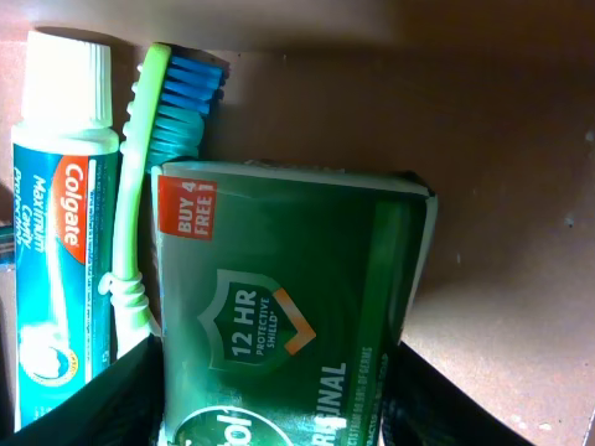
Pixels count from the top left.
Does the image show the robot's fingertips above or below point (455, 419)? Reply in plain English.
In the image, the robot's fingertips are above point (455, 419).
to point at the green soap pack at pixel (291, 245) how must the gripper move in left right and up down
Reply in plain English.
The offset is 0.4 cm right and 3.7 cm up.
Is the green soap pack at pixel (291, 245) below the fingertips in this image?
No.
